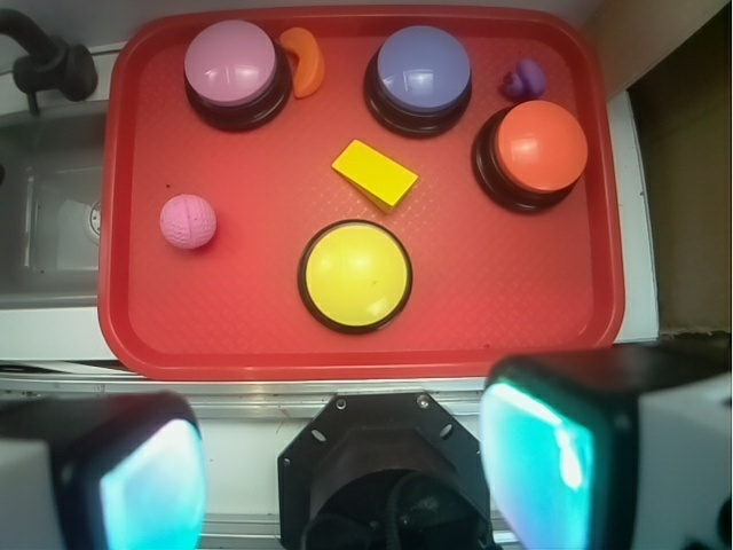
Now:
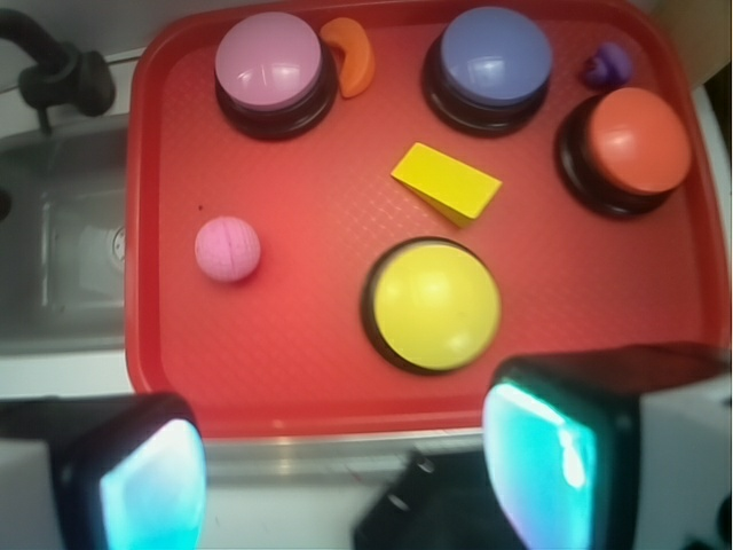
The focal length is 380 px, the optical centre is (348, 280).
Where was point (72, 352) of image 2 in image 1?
[51, 307]
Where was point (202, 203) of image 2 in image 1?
[169, 182]
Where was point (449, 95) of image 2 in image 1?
[383, 101]
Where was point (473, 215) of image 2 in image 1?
[393, 204]
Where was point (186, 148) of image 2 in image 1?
[157, 133]
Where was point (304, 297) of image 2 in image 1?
[252, 266]
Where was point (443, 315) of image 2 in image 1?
[362, 284]
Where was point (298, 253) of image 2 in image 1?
[249, 229]
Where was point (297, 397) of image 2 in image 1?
[242, 349]
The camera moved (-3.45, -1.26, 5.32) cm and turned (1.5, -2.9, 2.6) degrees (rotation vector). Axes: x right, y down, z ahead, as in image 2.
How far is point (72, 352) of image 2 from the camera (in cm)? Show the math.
In image 1: (51, 307)
Lens distortion: too large to triangulate
Depth by eye ≈ 29.1 cm
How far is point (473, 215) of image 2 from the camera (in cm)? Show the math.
In image 1: (393, 204)
Lens distortion: small
Corrected for the turn = (393, 204) rotated by (-1.5, 2.9, -2.6) degrees = (409, 211)
Parallax in x = 409 - 473 = -64 px
Pixels from centre = 409 - 348 = 61 px
Depth = (focal length · move right - pixels from centre · move ahead) / parallax = (380 · (-3.45) - 61 · 5.32) / (-64) = (-1311 - 324.52) / (-64) = -1635.52 / (-64) = 25.6 cm
